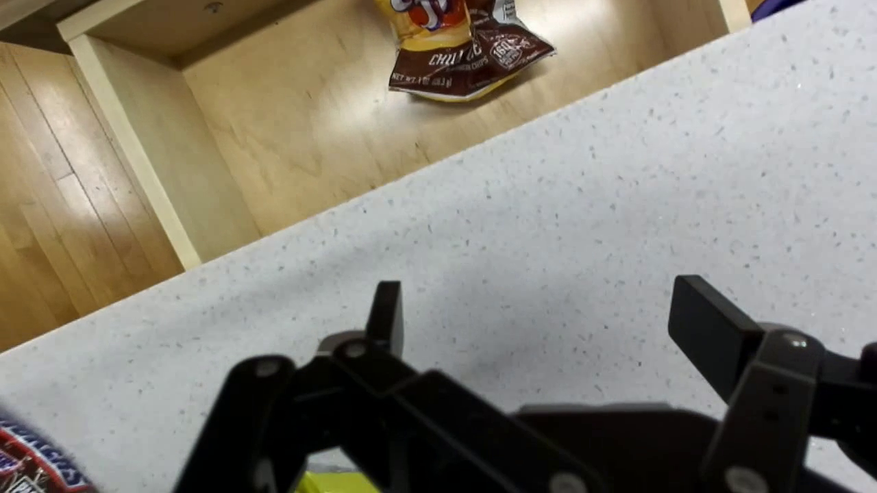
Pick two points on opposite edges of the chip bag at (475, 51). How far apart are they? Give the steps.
Actual span ≈ 10.8 cm
Edge pixels: (399, 51), (554, 51)
Span in pixels = 554 − 399 = 155 px
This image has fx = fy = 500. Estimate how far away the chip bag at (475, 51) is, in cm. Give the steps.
Depth = focal length × actual span ÷ span in pixels = 500 × 10.8 ÷ 155 = 34.8 cm
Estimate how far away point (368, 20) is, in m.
0.38
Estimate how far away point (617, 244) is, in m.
0.23
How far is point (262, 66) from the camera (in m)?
0.39
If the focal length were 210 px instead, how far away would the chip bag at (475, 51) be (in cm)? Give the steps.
Depth = focal length × actual span ÷ span in pixels = 210 × 10.8 ÷ 155 = 14.6 cm
